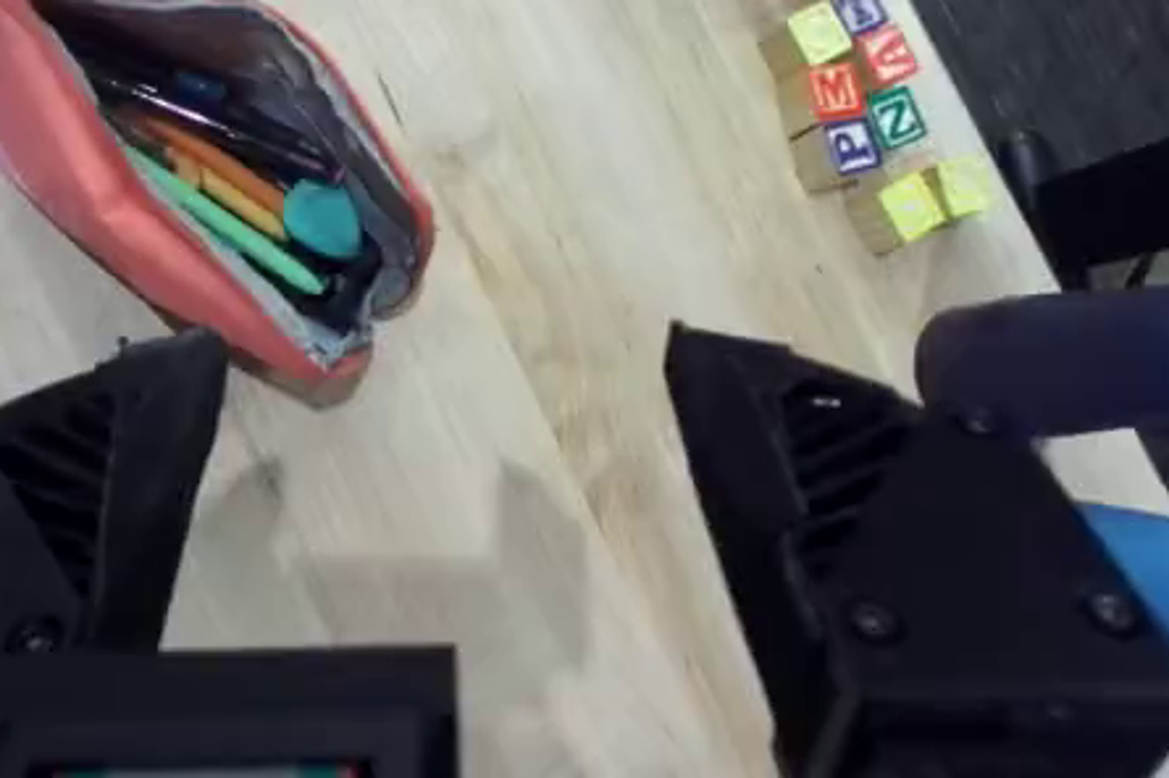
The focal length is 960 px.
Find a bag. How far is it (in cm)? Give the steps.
Pixel: (93, 177)
Opposite edges: (100, 261), (273, 9)
Apparent span = √((273 - 100)² + (261 - 9)²) = 306 px
Actual span ≈ 12.1 cm
Depth = focal length · actual span / apparent span = 960 · 12.1 / 306 = 38.0 cm
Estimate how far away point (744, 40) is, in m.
0.535
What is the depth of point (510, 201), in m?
0.488
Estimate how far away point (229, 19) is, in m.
0.377
